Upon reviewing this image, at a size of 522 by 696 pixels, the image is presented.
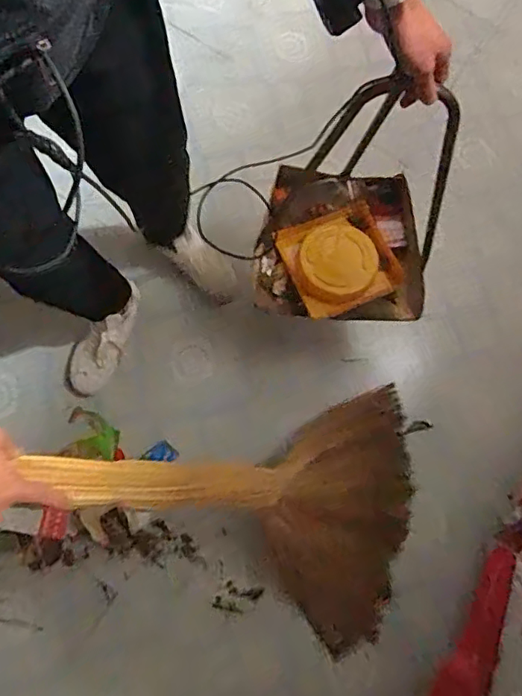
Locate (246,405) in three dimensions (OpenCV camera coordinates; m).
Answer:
(-0.031, 0.115, 1.233)

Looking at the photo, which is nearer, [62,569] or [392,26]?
[392,26]

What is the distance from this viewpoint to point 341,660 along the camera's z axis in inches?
44.91

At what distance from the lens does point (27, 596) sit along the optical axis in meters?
1.158

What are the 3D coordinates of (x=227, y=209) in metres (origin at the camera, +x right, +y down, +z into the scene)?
(-0.075, -0.310, 1.185)

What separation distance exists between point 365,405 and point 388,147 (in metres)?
0.638

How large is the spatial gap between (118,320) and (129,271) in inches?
6.20

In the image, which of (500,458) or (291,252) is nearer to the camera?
(291,252)

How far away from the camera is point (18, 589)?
1.159 m

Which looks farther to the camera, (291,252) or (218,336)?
(218,336)

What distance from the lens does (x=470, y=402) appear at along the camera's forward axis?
4.227 ft

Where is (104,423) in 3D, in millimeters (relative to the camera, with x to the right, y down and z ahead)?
(-327, 149, 1192)

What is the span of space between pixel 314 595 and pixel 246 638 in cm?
15.2

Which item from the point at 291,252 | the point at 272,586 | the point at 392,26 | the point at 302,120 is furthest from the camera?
the point at 302,120

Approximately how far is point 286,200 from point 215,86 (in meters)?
0.629

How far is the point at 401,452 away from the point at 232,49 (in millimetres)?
1165

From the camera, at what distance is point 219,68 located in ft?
4.824

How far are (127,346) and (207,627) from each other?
576mm

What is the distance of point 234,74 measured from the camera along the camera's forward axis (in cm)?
147.2

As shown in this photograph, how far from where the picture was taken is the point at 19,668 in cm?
114.2

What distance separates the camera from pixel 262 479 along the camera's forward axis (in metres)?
0.948

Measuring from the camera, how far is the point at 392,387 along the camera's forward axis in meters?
1.292

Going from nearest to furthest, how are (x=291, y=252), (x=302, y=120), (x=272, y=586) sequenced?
(x=291, y=252) < (x=272, y=586) < (x=302, y=120)
